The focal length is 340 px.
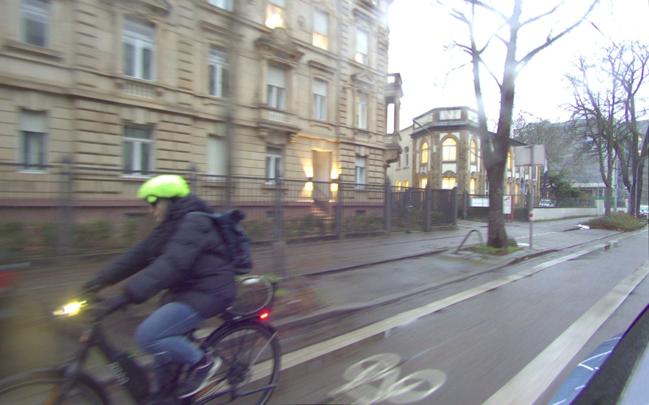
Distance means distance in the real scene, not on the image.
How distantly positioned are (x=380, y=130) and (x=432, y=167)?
11.3 m

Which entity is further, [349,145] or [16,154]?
[349,145]

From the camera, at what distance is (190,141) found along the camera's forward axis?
552 inches

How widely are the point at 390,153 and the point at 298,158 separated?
735cm

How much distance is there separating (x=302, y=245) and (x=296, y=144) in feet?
28.7

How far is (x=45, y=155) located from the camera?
11.4 meters

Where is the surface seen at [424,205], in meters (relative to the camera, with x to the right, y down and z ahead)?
(4.71, 0.29, 15.16)

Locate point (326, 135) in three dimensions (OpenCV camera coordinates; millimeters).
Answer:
(329, -3405, 18824)

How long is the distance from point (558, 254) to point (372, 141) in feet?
42.2

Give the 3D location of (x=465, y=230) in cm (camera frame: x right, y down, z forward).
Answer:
(707, 148, 1634)

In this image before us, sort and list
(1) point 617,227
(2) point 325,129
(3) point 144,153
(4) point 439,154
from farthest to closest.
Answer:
(4) point 439,154 > (1) point 617,227 > (2) point 325,129 > (3) point 144,153

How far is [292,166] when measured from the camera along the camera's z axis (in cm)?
1758

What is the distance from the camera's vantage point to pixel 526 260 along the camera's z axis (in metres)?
9.06

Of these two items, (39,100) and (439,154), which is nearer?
(39,100)

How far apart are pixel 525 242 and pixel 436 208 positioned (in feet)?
13.3

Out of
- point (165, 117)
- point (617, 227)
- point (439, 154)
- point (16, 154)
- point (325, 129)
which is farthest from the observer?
point (439, 154)

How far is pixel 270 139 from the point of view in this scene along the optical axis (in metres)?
16.7

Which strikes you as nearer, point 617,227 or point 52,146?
point 52,146

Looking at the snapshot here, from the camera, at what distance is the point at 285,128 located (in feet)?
54.9

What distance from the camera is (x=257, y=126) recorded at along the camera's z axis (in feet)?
52.8

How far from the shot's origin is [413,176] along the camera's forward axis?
34537 millimetres

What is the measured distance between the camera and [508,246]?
33.4 feet

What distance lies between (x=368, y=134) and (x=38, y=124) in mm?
16028
